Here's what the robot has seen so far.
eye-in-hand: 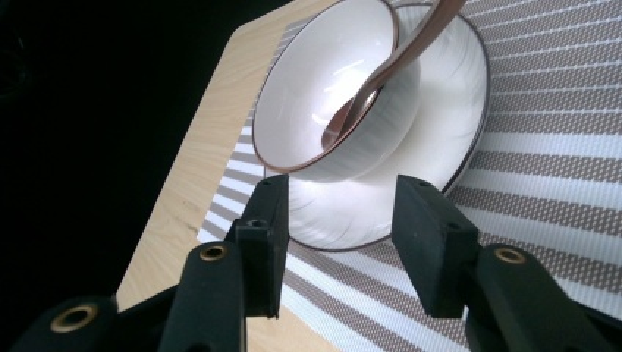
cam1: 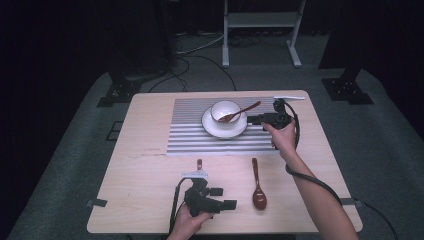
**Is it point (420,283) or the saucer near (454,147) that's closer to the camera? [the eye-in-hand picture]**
point (420,283)

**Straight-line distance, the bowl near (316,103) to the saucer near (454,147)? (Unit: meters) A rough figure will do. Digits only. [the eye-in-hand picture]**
0.10

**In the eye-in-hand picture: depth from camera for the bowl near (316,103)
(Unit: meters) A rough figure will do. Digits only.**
0.23

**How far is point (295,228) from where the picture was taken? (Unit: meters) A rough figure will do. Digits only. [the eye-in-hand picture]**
0.23

